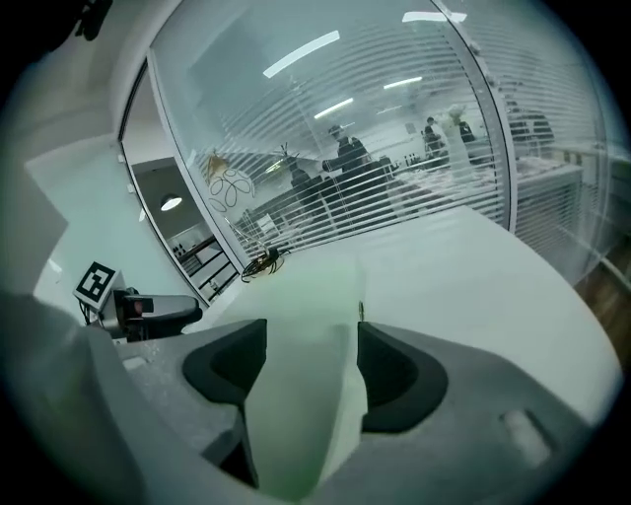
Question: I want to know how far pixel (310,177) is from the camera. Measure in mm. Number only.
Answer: 407

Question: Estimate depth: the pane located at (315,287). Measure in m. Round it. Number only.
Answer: 0.30

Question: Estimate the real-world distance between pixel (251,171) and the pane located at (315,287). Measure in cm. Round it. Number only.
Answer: 42

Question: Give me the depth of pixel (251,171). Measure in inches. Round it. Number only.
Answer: 17

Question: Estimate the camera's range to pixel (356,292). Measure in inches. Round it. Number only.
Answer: 9

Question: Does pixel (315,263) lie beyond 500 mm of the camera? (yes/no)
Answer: no

